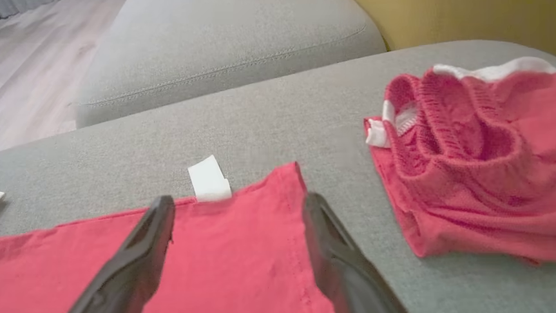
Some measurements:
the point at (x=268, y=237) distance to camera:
19.9 centimetres.
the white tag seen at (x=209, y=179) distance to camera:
24.8 centimetres.
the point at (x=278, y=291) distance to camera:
17.6 centimetres.
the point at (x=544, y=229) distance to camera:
16.6 centimetres.
